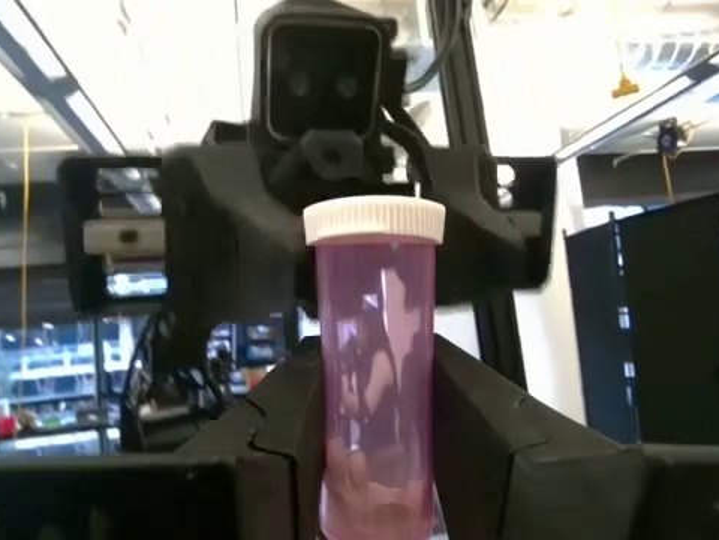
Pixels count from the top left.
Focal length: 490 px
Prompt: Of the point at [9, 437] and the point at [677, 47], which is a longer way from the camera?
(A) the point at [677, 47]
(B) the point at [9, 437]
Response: (B) the point at [9, 437]

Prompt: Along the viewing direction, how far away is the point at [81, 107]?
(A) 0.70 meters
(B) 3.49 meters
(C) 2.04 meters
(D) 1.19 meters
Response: (C) 2.04 meters

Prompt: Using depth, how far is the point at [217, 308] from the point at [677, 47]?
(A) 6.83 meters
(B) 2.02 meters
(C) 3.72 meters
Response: (C) 3.72 meters

